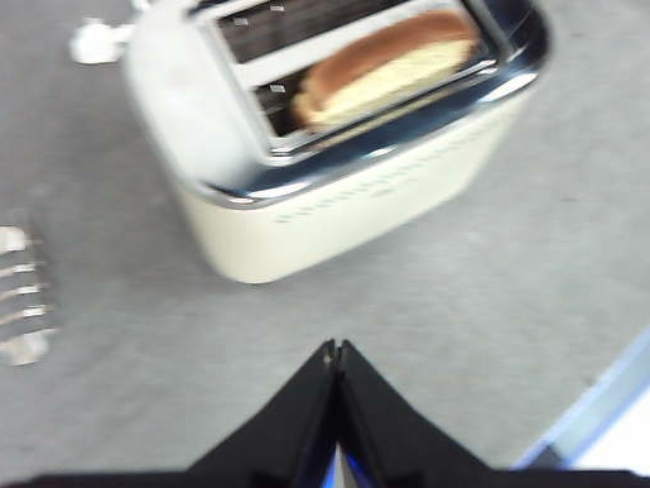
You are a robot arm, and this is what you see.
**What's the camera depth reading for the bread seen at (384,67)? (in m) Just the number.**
0.319

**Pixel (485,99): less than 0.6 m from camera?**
yes

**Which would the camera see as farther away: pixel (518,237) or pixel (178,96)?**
pixel (518,237)

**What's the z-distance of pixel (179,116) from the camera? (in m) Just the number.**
0.319

